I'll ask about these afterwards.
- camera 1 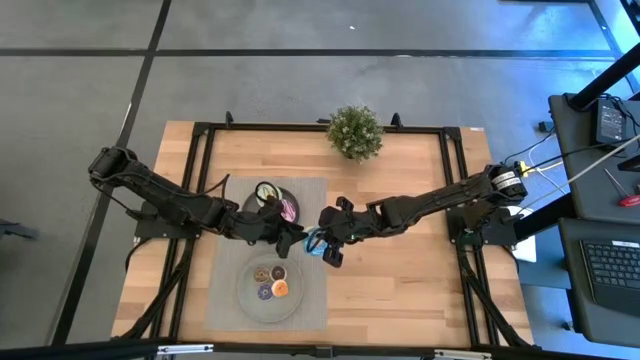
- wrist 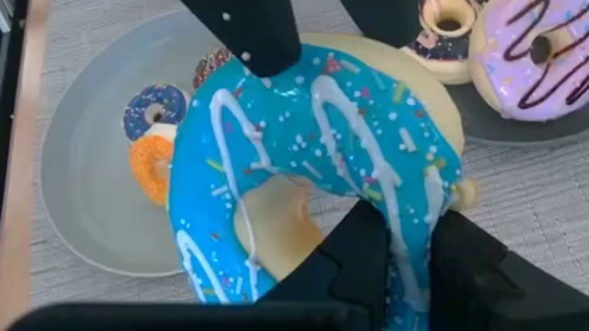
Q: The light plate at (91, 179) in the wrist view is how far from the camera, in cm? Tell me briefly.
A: Around 34 centimeters.
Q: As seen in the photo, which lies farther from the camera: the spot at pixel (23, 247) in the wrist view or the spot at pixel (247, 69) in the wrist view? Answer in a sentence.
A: The farther one is the spot at pixel (23, 247) in the wrist view.
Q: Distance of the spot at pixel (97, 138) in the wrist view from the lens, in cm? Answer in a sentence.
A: Its depth is about 35 centimeters.
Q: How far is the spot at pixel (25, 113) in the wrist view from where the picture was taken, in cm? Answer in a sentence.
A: I'd estimate 38 centimeters.
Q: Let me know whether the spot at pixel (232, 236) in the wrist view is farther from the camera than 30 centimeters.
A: no
